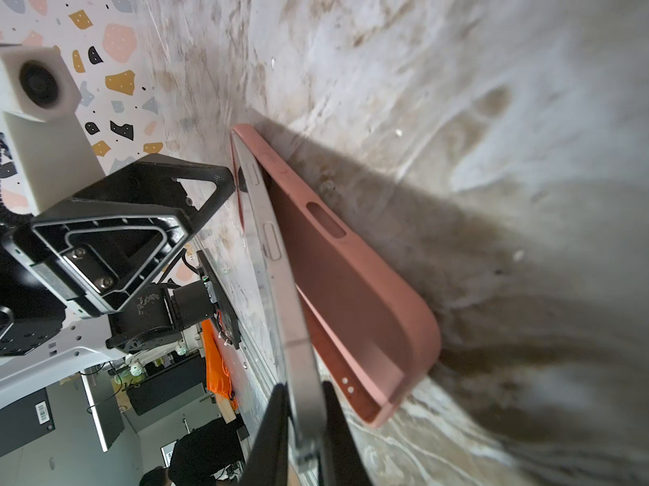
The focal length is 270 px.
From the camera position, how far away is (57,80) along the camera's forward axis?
0.146 m

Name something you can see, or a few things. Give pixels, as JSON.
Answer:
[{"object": "salmon-pink soft phone case", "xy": [341, 286]}]

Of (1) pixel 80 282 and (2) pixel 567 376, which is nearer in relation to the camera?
(2) pixel 567 376

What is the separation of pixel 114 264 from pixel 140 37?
481 millimetres

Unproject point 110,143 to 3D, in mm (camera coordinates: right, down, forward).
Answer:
(-444, -194, 534)

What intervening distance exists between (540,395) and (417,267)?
0.125ft

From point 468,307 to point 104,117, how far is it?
2.280 feet

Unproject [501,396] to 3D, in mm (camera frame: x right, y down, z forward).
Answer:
(45, 37, 74)

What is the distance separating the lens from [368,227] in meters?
0.097

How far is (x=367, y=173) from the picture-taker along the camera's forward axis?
9.0 cm

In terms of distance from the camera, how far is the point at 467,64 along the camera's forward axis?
0.191 feet

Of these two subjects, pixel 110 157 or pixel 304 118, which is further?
pixel 110 157

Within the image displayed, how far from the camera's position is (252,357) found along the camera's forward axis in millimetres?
358

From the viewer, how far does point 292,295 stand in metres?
0.078

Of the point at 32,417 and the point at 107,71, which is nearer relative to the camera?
the point at 107,71

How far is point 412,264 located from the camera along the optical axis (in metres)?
0.086

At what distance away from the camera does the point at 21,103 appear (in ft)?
0.425

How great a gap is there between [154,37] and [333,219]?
389 millimetres
